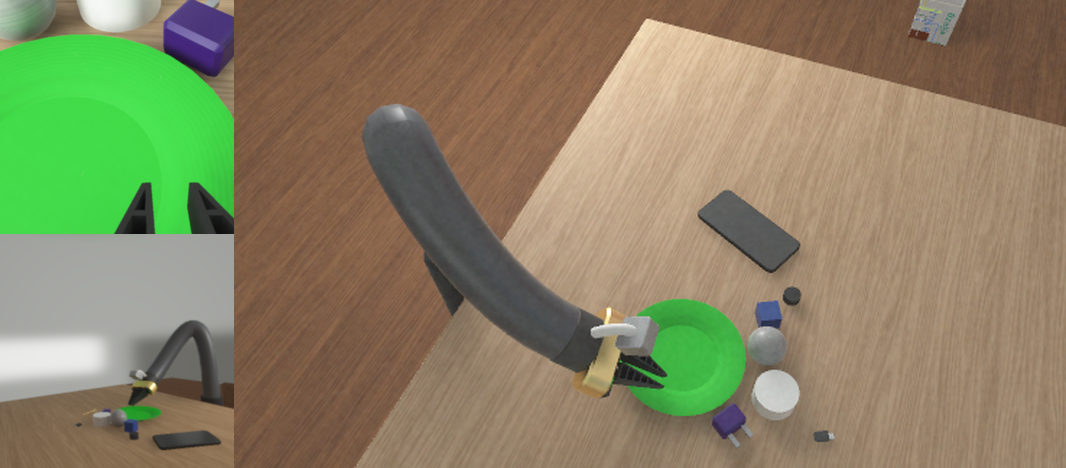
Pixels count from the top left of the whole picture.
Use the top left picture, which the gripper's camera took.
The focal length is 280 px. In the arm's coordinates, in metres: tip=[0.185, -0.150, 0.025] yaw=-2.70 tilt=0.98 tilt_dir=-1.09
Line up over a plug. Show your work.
Plug: pixel (203, 35)
Going straight down, the gripper lands at: (168, 210)
Gap right in the image ≈ 0.022 m
Gap up in the image ≈ 0.084 m
Image right, in the arm's axes = (cos(yaw), sin(yaw)) = (cos(-2.70), sin(-2.70)) = (-0.904, -0.427)
Image up, in the arm's axes = (-sin(yaw), cos(yaw)) = (0.427, -0.904)
Move = gap right × image right + gap up × image up = 0.022 × (-0.904, -0.427) + 0.084 × (0.427, -0.904) = (0.016, -0.085) m
Goal = tip + move = (0.185, -0.150) + (0.016, -0.085) = (0.201, -0.235) m
Length of the move = √(0.016² + (-0.085)²) = 0.086 m
Lined up before moving (within 0.02 m)? 0.086 ≥ 0.02, so no
